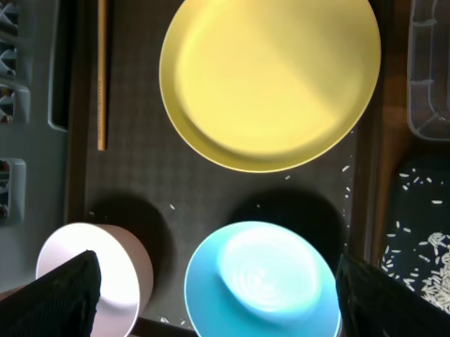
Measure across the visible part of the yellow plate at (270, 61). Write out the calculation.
Physical size ≈ 18.1 cm
Edges: (160, 86), (374, 86)
Size in the image = 374 - 160 = 214 px
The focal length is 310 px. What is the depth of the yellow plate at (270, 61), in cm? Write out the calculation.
Depth = focal length × physical size / size in the image = 310 × 18.1 / 214 = 26.2 cm
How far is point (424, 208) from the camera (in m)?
0.235
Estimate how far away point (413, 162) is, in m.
0.237
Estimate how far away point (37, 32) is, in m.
0.295
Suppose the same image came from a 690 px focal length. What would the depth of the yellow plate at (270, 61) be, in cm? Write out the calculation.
Depth = focal length × physical size / size in the image = 690 × 18.1 / 214 = 58.4 cm
